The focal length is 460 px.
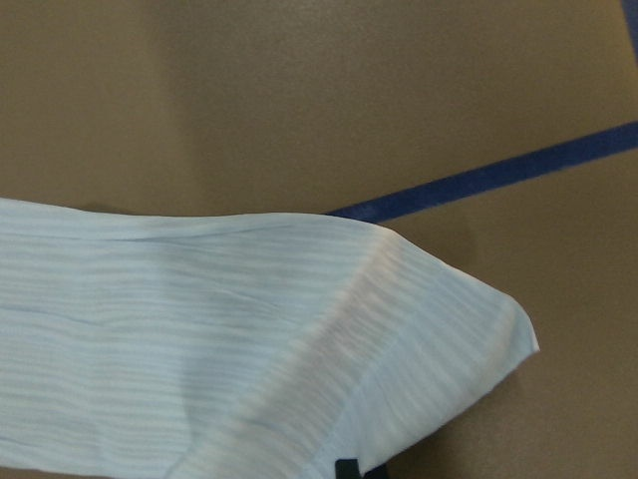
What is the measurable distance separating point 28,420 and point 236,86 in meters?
0.177

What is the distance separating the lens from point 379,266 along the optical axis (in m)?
0.183

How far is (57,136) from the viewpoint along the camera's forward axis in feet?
0.666

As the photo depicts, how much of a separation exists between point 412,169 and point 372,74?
0.042 m

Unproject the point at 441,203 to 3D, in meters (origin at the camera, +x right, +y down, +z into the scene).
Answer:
(0.049, -0.014, 0.186)

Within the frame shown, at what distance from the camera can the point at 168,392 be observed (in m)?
0.198

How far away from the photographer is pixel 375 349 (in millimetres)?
181

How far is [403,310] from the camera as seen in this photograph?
0.180 meters

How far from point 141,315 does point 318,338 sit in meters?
0.079

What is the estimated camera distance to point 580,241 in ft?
0.597

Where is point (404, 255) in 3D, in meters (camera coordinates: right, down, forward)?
(0.033, 0.007, 0.183)

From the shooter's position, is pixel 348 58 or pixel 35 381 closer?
pixel 348 58

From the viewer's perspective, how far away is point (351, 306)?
18.3 centimetres

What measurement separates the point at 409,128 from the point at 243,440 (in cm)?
14.3

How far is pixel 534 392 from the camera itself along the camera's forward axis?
0.188m

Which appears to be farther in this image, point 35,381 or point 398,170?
point 35,381

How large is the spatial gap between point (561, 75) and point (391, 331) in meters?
0.120

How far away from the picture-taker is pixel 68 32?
0.653ft

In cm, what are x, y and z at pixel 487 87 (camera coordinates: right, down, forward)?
(6.6, -5.9, 18.2)

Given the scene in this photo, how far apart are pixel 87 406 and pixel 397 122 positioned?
182mm

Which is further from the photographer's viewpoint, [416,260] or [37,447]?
[37,447]
